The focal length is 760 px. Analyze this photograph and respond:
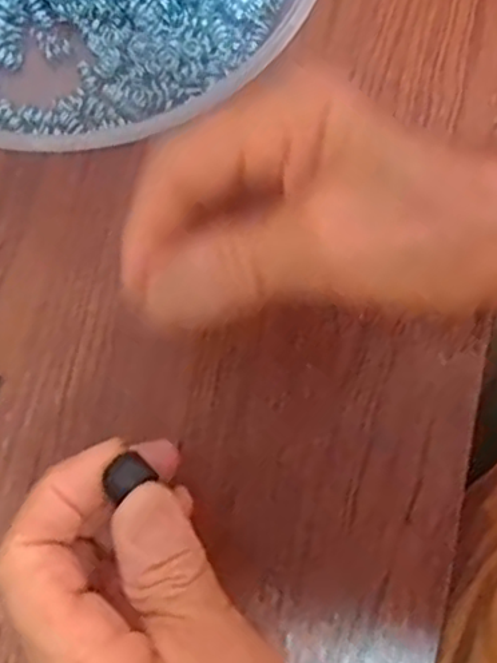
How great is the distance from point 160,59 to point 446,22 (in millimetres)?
132

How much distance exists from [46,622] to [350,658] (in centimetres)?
13.9

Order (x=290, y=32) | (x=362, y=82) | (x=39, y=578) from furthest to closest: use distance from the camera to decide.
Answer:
(x=362, y=82)
(x=290, y=32)
(x=39, y=578)

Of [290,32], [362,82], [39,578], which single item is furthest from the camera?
[362,82]

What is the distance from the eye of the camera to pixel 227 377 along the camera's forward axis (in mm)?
306

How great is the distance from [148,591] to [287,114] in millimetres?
134

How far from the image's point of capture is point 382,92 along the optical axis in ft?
1.082

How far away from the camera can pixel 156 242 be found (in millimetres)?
212

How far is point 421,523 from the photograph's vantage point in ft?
0.990

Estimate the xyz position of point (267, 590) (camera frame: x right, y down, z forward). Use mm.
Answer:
(6, 93, 290)

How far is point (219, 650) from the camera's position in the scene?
19.9cm

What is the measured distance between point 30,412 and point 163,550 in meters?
0.111

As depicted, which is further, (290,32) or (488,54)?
(488,54)

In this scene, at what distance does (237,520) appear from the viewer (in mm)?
296

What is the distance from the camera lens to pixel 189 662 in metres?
0.197

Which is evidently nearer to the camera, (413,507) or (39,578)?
(39,578)

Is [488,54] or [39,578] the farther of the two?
[488,54]

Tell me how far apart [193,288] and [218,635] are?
0.292 ft

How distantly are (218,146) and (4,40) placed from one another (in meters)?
0.173

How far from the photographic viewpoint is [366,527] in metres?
0.301

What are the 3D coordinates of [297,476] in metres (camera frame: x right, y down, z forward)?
(0.018, 0.055, 0.303)

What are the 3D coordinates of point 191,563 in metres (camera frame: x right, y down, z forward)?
(-0.016, 0.063, 0.219)

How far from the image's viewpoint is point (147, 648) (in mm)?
202
